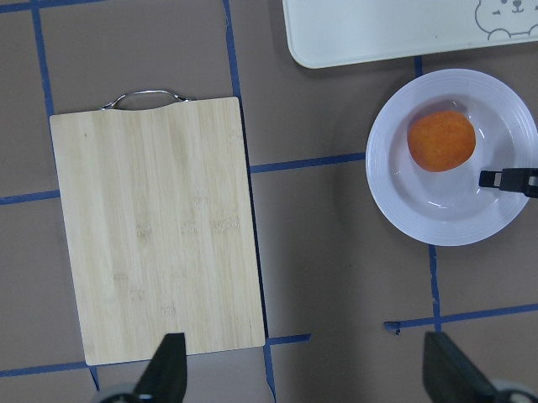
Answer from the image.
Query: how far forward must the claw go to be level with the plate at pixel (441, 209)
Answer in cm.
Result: That'd be 36.1 cm.
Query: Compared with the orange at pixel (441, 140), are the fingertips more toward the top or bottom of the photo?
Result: The fingertips are closer to the bottom edge than the orange at pixel (441, 140).
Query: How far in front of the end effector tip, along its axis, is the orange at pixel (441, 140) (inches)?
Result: Approximately 12.2 in.
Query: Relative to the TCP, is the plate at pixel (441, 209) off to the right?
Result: yes
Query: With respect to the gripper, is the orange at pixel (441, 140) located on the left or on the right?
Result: I'm going with right.
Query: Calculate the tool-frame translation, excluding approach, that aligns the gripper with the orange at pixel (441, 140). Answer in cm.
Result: Go 18.5 cm right and 9.6 cm up.
